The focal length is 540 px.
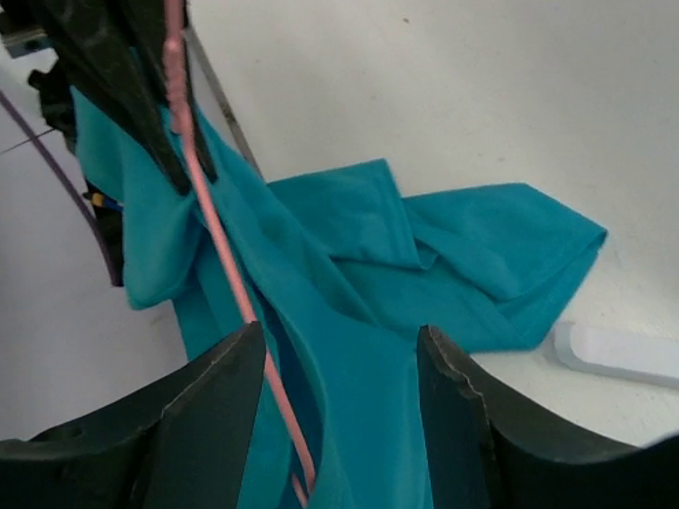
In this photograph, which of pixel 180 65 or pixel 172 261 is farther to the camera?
pixel 172 261

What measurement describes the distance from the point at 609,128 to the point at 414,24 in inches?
8.96

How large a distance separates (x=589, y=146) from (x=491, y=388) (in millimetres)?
446

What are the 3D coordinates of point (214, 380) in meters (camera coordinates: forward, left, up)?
(0.099, 0.023, -0.023)

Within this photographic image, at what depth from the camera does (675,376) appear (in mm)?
366

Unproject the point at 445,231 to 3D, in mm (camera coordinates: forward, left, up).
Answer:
(448, -89, 19)

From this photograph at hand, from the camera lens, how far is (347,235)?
0.456 meters

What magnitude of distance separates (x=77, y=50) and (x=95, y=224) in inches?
14.51

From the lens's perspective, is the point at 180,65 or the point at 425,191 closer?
the point at 180,65

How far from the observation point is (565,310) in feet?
1.370

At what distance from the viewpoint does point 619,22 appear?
522 mm

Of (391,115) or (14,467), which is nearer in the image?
(14,467)

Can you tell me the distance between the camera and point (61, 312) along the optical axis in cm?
50.5

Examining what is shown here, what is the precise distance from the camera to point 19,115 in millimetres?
615

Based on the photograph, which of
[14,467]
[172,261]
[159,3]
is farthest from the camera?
[172,261]

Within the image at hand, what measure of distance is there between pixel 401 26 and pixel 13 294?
1.547ft

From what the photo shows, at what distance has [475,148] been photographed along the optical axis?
494 mm

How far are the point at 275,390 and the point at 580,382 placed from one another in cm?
27.8

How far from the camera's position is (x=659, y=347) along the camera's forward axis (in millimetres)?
377

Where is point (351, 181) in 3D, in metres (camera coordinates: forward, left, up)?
(0.476, -0.011, 0.064)

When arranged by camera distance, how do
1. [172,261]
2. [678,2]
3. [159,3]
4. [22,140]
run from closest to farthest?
[159,3] < [172,261] < [678,2] < [22,140]

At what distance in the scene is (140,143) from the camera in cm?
22.7

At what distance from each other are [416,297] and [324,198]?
0.120 metres
